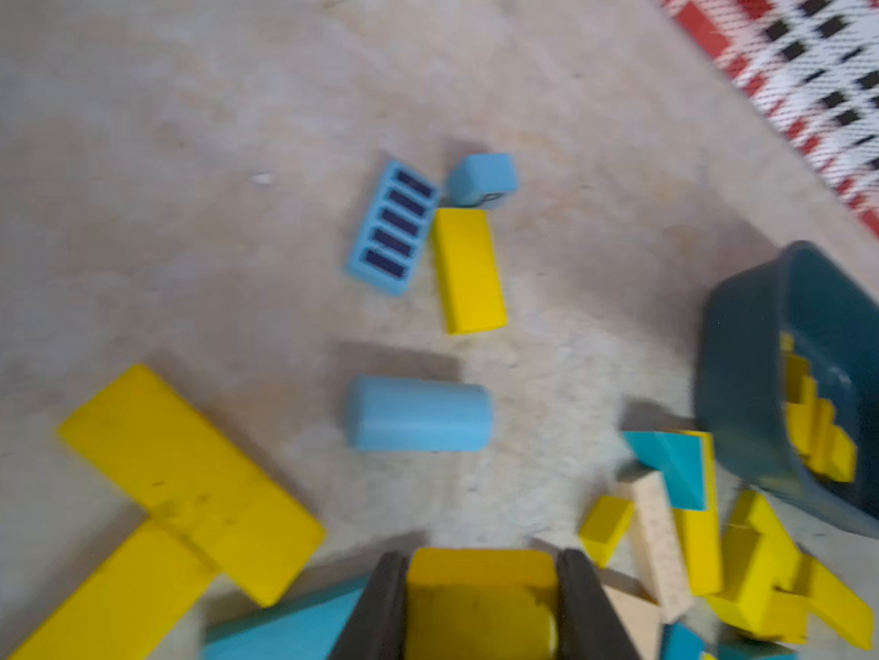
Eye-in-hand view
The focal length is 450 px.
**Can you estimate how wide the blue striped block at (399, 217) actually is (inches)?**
About 1.2 inches, judging by the image.

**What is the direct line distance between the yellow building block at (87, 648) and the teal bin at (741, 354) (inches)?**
Somewhere around 13.3 inches.

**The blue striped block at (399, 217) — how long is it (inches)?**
Probably 2.3 inches.

